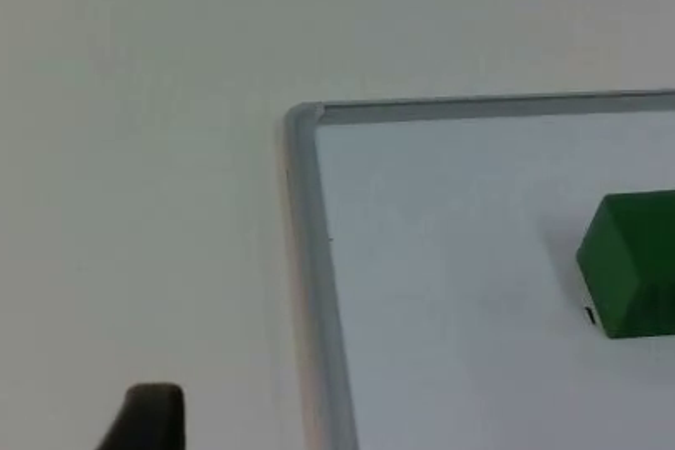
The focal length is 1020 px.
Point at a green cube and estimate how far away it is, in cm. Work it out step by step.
Pixel: (654, 264)
Edges: (648, 192), (657, 335)
Span in pixels = sqrt((657 - 648)^2 + (335 - 192)^2) = 143 px
Actual span ≈ 6.7 cm
Depth = focal length * actual span / span in pixels = 1020 * 6.7 / 143 = 47.8 cm
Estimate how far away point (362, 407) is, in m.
0.47
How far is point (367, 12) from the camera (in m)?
0.66
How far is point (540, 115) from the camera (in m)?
0.59
